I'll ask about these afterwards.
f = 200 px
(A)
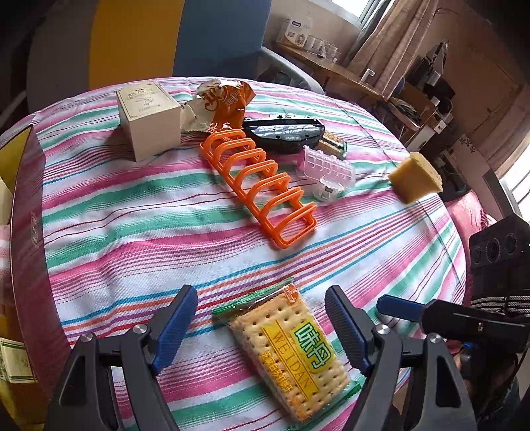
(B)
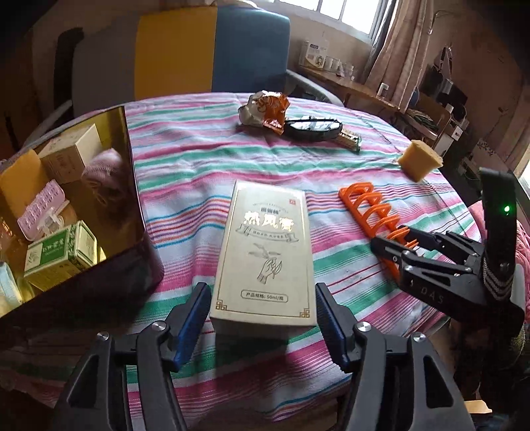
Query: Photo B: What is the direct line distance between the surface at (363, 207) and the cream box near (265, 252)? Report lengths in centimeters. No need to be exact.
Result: My estimate is 17 centimetres.
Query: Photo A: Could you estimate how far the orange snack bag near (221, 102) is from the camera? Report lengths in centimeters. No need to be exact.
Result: It's about 19 centimetres away.
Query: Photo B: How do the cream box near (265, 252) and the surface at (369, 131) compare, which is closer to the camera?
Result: That would be the cream box near (265, 252).
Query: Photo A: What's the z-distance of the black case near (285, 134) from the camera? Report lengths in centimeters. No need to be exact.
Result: The black case near (285, 134) sits about 21 centimetres away.
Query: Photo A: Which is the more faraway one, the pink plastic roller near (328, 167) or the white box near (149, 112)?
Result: The pink plastic roller, I'd say.
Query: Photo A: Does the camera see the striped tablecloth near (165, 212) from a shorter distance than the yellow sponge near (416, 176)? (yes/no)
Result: yes
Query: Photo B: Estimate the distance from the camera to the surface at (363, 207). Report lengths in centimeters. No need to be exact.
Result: 23 centimetres.
